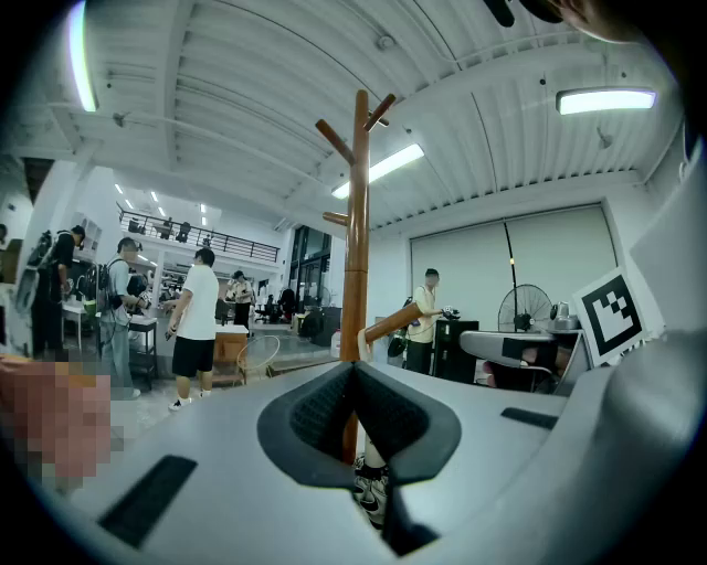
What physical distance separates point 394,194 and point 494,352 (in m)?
3.387

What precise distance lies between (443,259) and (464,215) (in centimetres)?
106.3

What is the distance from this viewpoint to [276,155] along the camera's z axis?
1.984 m

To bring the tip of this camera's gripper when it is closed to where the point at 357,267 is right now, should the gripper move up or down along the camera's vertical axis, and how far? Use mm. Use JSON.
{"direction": "up", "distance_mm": 74}

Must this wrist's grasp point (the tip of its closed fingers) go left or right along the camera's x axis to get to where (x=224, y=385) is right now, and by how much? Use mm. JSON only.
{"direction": "left", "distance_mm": 2016}

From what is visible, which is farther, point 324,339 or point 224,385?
point 324,339

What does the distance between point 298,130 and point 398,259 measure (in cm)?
335.3

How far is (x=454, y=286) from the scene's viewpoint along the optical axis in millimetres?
3301

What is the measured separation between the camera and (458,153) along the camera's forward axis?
1797 millimetres

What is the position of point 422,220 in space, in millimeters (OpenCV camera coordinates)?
(1578, -1444, 3562)

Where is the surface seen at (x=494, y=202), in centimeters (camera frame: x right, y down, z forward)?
(266.3, -152.6, 243.9)

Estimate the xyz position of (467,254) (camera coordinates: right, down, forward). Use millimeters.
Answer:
(2403, -597, 3109)

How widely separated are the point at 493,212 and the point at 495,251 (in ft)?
2.475

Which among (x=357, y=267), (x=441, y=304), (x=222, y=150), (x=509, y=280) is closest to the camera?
(x=357, y=267)

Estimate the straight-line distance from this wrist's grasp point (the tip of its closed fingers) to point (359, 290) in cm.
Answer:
12.0

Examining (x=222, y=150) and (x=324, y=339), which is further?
(x=324, y=339)

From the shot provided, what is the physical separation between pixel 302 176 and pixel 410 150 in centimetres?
167.4

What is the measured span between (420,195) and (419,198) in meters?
0.072

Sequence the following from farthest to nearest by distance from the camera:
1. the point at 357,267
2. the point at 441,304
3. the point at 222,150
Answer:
the point at 441,304, the point at 222,150, the point at 357,267

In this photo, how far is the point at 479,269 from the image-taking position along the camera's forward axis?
2.923m

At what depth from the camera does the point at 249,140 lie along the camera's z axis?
5.420 ft

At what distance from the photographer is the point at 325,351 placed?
3.855m

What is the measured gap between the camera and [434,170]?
2.211 meters

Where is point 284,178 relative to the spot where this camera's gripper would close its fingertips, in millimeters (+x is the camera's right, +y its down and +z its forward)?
(-1215, -1867, 2386)

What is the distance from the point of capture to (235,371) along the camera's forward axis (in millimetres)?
2158

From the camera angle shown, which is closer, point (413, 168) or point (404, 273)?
point (413, 168)

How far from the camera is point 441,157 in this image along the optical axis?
1930mm
